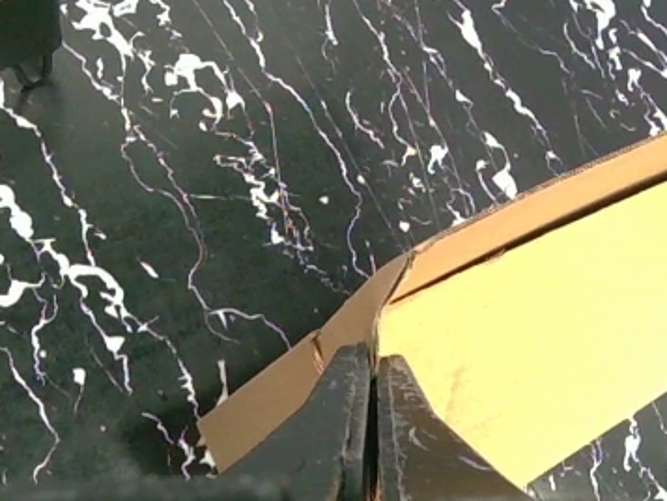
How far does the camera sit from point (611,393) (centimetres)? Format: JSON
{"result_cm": 21.2}
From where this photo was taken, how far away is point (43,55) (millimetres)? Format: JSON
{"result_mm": 354}
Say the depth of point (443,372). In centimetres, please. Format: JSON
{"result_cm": 20.0}
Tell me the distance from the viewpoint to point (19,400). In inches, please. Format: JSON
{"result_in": 12.7}
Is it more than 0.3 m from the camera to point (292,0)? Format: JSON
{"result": true}
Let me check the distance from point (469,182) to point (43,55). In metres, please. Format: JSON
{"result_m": 0.240}
